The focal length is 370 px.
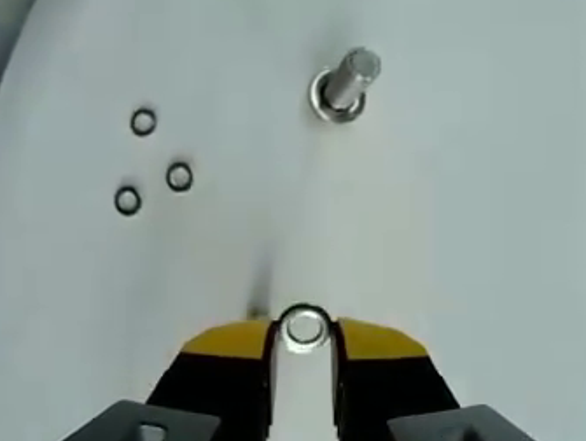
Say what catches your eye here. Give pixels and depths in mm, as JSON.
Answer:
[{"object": "washer", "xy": [305, 329], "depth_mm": 117}]

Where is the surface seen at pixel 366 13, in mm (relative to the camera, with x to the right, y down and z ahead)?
(55, -150, 237)

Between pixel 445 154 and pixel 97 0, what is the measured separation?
28.0 centimetres

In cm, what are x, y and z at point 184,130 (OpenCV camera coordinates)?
(-6.8, -5.5, 22.0)

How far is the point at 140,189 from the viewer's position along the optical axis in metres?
0.216

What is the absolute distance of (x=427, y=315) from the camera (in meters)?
0.243

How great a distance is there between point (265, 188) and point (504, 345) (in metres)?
0.227

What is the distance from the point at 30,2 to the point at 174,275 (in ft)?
0.806

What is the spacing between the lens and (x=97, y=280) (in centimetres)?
21.2

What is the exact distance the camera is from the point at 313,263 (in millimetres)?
231

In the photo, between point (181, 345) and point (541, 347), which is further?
point (541, 347)

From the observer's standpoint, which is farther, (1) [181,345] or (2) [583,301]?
(2) [583,301]

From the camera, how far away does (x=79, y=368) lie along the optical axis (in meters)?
0.209

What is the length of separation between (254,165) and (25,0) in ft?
0.776

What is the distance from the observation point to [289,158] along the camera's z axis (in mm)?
229

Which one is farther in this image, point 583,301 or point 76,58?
point 583,301

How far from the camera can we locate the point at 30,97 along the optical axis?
0.670ft

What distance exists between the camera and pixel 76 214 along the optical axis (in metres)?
0.210
